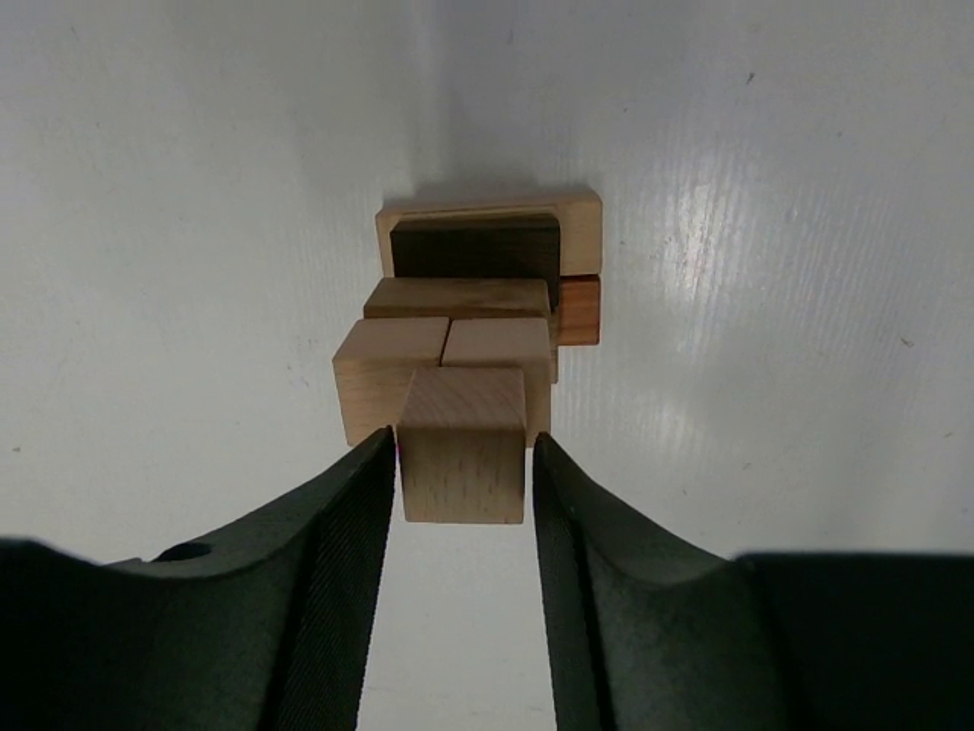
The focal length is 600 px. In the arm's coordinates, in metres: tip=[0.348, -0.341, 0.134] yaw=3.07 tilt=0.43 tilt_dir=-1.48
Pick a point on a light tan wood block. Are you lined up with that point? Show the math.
Light tan wood block: at (461, 422)
Where the gripper would land: (460, 440)
Error right in the image ~ 0.002 m
Error up in the image ~ 0.012 m
Image right, in the arm's axes = (cos(yaw), sin(yaw)) = (cos(3.07), sin(3.07)) = (-0.997, 0.072)
Image up, in the arm's axes = (-sin(yaw), cos(yaw)) = (-0.072, -0.997)
Move = error right * image right + error up * image up = 0.002 * (-0.997, 0.072) + 0.012 * (-0.072, -0.997) = (-0.003, -0.012) m
Goal = tip + move = (0.348, -0.341) + (-0.003, -0.012) = (0.345, -0.353) m
Length of the move = sqrt((-0.003)**2 + (-0.012)**2) = 0.012 m
Lined up (within 0.02 m)? 0.012 < 0.02, so yes
